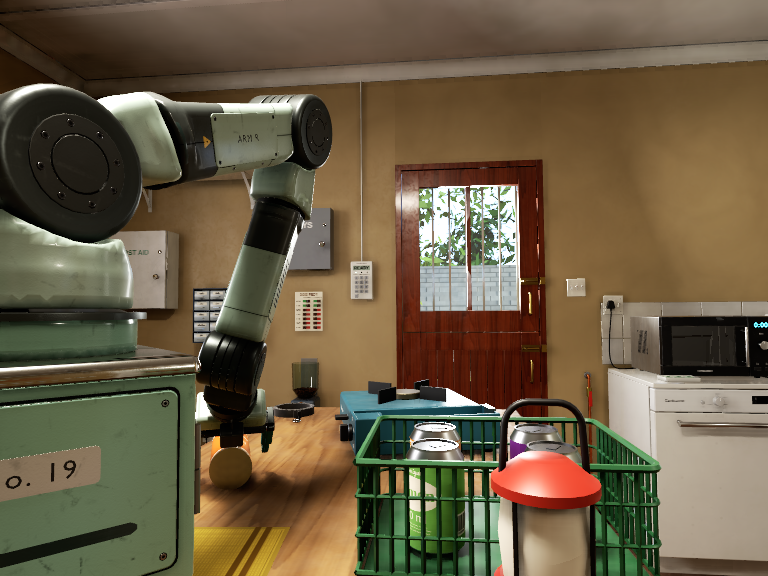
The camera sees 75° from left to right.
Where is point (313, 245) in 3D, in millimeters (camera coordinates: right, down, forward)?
(-409, -247, 2916)

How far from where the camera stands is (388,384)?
1.177m

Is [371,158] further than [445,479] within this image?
Yes

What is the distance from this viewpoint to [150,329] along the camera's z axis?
3.092 meters

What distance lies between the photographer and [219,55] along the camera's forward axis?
2849 mm

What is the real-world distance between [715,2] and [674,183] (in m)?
0.882

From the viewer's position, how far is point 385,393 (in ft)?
3.555

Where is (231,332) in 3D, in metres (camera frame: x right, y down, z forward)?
(-0.193, 0.056, 0.637)

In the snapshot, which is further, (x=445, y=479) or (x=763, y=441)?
(x=763, y=441)

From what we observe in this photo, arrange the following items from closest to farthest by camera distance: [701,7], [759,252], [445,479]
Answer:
[445,479]
[701,7]
[759,252]

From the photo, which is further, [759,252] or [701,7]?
[759,252]

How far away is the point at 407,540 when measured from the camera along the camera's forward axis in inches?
19.93

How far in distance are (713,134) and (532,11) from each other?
4.156 ft

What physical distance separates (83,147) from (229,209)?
2.826m

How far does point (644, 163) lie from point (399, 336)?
1696mm

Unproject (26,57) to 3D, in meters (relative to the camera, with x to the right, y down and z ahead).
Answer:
(-1.963, -1.266, 2.759)

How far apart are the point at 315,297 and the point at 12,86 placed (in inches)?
77.23

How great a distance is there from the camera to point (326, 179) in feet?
9.911

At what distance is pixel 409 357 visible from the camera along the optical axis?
114.62 inches

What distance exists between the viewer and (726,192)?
9.124 feet

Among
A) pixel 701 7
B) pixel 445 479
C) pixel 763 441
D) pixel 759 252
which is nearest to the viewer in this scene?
pixel 445 479

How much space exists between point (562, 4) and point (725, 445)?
7.002 ft

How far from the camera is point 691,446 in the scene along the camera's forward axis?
2.175 meters
